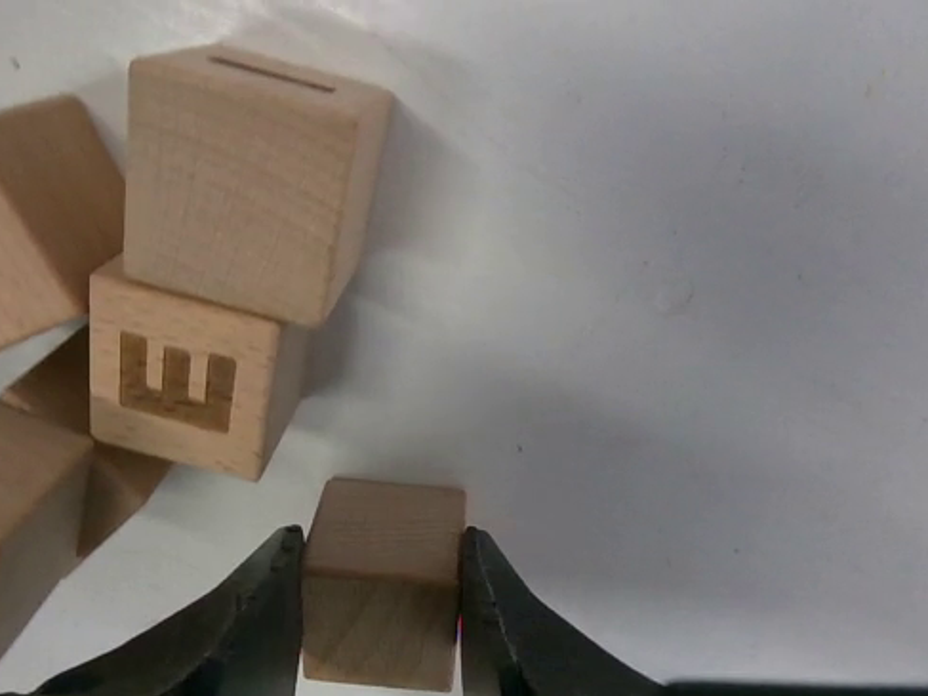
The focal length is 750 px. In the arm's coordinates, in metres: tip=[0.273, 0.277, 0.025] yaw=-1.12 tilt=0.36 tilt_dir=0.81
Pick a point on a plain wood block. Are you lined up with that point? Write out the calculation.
Plain wood block: pixel (380, 576)
Where the gripper would land: (383, 546)
Offset right in the picture ≈ 0.002 m
Offset up in the picture ≈ 0.006 m, ignoring height (the point only appears below the landing spot because of the viewpoint)
Picture right, in the arm's axes = (cos(yaw), sin(yaw)) = (cos(-1.12), sin(-1.12)) = (0.436, -0.900)
Picture up, in the arm's axes = (-sin(yaw), cos(yaw)) = (0.900, 0.436)
Move = offset right × picture right + offset up × picture up = 0.002 × (0.436, -0.900) + 0.006 × (0.900, 0.436) = (0.006, 0.001) m
Goal = tip + move = (0.273, 0.277) + (0.006, 0.001) = (0.279, 0.278) m
Length of the move = √(0.006² + 0.001²) = 0.006 m
Lined up (within 0.02 m)? 0.006 < 0.02, so yes
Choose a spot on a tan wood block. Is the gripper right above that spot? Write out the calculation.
Tan wood block: pixel (223, 420)
Where the gripper would land: (383, 546)
Offset right in the picture ≈ -0.023 m
Offset up in the picture ≈ 0.035 m
Picture right, in the arm's axes = (cos(yaw), sin(yaw)) = (cos(-1.12), sin(-1.12)) = (0.436, -0.900)
Picture up, in the arm's axes = (-sin(yaw), cos(yaw)) = (0.900, 0.436)
Move = offset right × picture right + offset up × picture up = -0.023 × (0.436, -0.900) + 0.035 × (0.900, 0.436) = (0.021, 0.036) m
Goal = tip + move = (0.273, 0.277) + (0.021, 0.036) = (0.294, 0.313) m
Length of the move = √(0.021² + 0.036²) = 0.042 m
Lined up (within 0.02 m)? 0.042 ≥ 0.02, so no
